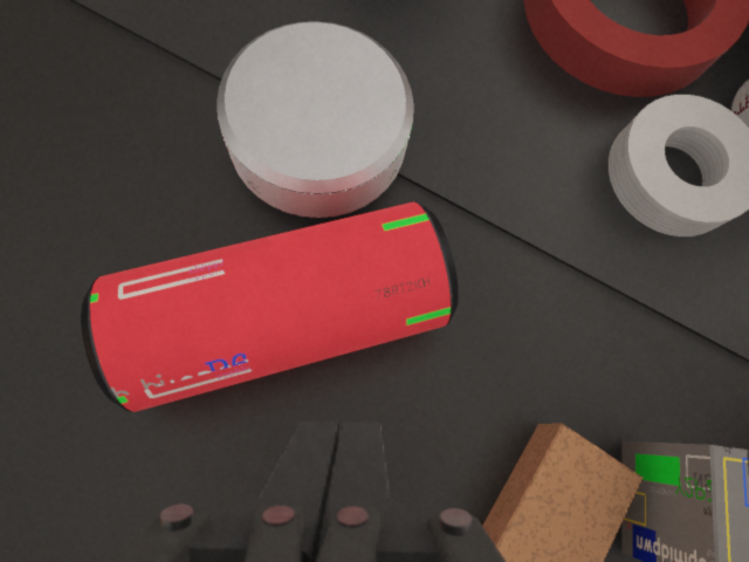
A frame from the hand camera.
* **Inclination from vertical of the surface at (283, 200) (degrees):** 0 degrees
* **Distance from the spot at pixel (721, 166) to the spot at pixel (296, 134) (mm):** 204 millimeters
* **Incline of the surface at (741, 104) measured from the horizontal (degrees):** 90 degrees
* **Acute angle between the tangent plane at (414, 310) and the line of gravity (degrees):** 39 degrees
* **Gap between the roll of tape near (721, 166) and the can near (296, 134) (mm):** 104 millimeters
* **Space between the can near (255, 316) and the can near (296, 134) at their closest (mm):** 11 millimeters
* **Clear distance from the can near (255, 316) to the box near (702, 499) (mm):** 94 millimeters
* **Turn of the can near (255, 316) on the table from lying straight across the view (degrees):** 16 degrees
